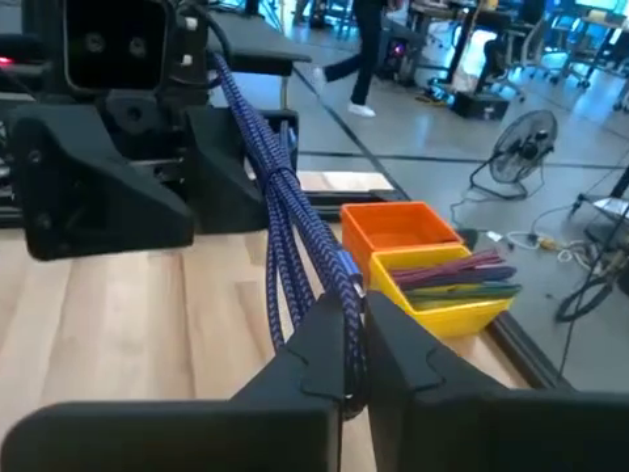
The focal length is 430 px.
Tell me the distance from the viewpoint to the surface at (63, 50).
It's 17.9 centimeters away.
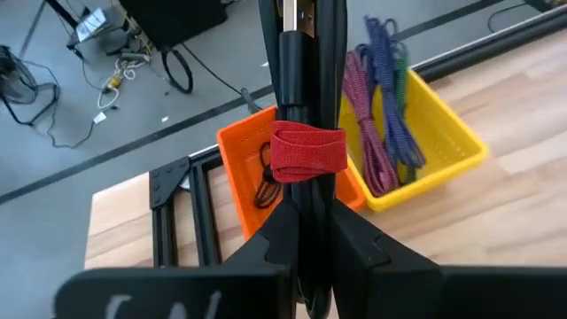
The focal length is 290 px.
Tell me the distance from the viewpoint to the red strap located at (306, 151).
It's 8.5 centimeters away.
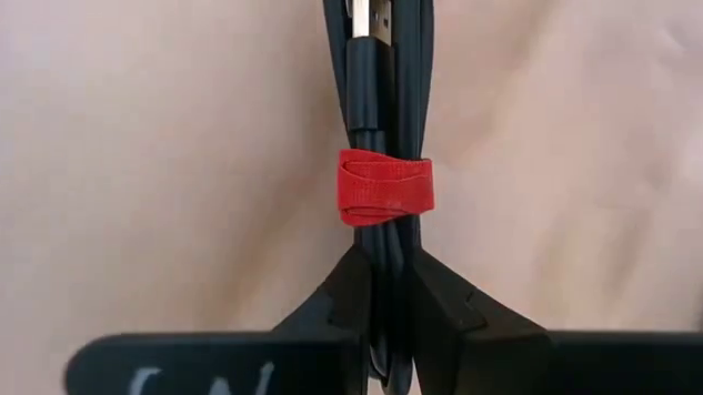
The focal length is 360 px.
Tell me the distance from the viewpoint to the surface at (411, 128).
It's 8.9 centimeters away.
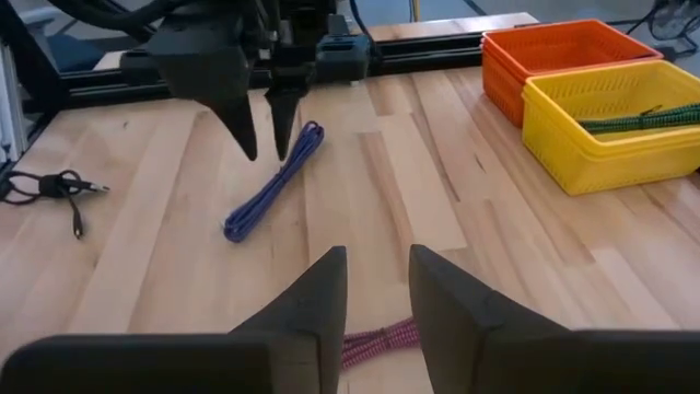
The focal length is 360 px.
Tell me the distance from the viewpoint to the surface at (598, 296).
It's 26.4 centimeters away.
